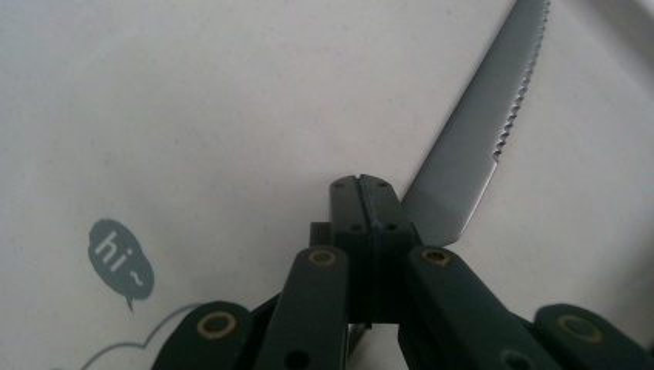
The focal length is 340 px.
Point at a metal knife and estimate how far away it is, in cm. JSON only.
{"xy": [441, 199], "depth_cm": 11.3}
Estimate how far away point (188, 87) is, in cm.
12.4
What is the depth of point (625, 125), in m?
0.108
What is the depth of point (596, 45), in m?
0.111
